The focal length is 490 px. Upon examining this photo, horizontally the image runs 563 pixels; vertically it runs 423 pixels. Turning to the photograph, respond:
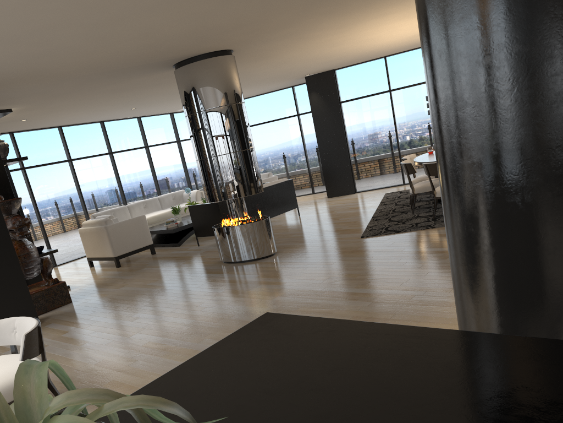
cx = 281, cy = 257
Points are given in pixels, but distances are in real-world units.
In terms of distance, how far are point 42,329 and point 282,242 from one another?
3.54m

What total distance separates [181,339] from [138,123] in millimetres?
8521

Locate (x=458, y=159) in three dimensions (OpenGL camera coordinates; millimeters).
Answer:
(659, 367, -1810)

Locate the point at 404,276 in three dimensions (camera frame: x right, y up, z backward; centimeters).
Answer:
(120, -18, -472)

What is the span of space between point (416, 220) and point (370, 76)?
481 cm

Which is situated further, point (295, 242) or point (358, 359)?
point (295, 242)

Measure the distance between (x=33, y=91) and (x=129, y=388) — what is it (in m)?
4.46

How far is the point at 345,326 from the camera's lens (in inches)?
43.9

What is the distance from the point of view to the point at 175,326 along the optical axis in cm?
471

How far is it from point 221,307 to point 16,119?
18.1 feet

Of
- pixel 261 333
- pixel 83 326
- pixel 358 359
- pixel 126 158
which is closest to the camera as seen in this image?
pixel 358 359

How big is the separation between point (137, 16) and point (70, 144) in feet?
23.1

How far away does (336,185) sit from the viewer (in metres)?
11.2

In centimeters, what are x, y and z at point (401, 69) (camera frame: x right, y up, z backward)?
(251, 395, -1018)

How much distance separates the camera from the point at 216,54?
6091mm

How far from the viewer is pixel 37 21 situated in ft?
12.0

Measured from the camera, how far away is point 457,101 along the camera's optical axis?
174 cm

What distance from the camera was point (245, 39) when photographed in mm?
5772

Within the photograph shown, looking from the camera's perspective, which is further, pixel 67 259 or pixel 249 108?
pixel 249 108

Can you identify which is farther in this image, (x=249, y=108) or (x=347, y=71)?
(x=249, y=108)

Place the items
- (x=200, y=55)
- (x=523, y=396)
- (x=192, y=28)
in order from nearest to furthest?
(x=523, y=396) → (x=192, y=28) → (x=200, y=55)

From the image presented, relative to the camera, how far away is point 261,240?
6.64m

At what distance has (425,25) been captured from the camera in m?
1.77
